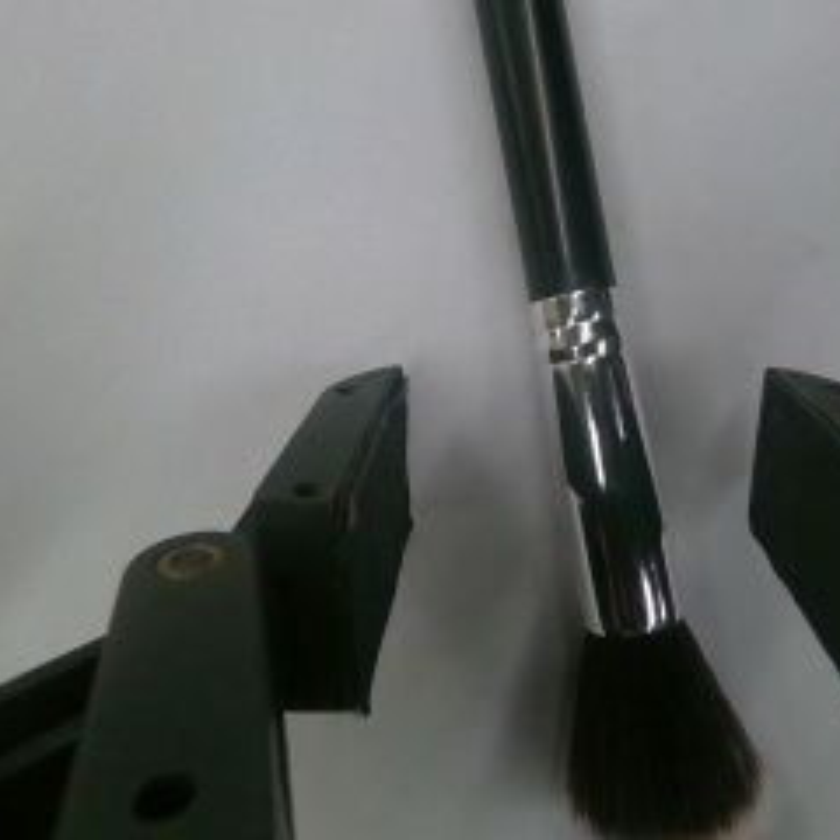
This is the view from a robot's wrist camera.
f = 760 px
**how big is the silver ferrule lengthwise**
5 cm

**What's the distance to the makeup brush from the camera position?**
10 cm

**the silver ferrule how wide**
1 cm

